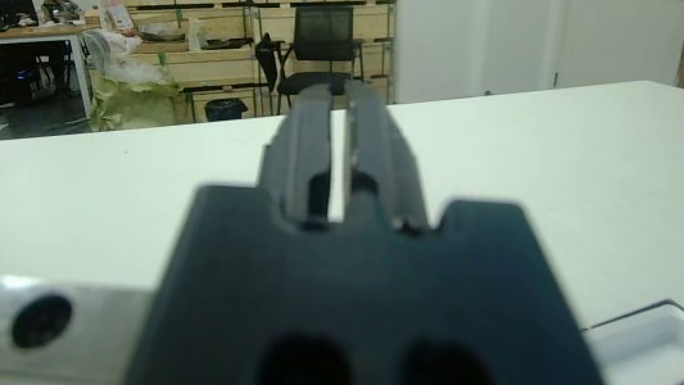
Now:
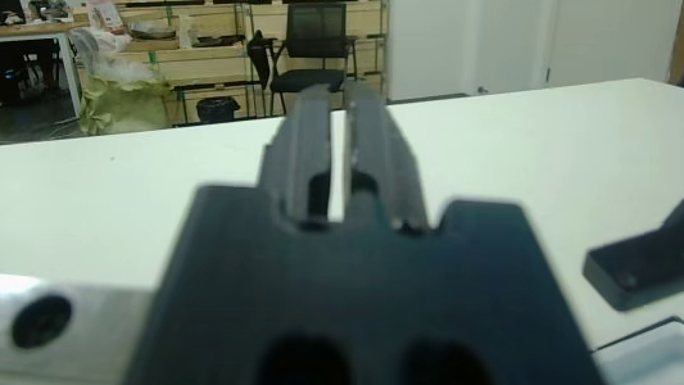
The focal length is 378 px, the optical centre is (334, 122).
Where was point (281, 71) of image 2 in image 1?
[289, 73]
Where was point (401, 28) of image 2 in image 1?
[408, 32]
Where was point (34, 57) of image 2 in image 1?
[45, 58]
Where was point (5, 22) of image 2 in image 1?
[19, 24]
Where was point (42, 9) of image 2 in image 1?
[55, 12]
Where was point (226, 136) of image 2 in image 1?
[231, 135]
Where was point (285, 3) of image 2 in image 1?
[293, 6]
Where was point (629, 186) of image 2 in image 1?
[630, 182]
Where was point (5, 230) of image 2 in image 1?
[24, 216]
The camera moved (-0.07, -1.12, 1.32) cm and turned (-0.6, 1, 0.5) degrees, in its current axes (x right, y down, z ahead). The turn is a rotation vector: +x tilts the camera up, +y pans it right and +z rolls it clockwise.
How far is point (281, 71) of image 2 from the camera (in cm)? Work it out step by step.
Match in image 1: (289, 73)
Lens distortion: small
Corrected for the turn = (289, 73) rotated by (0.6, -1, -0.5) degrees = (282, 69)
Shift in y = 69 - 71 = -2 px, too small to triangulate
Estimated depth ≈ 269.4 cm
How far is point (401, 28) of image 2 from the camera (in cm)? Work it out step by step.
Match in image 1: (408, 32)
Lens distortion: small
Corrected for the turn = (408, 32) rotated by (0.6, -1, -0.5) degrees = (401, 27)
Shift in y = 27 - 28 = -1 px, too small to triangulate
Estimated depth ≈ 281.2 cm
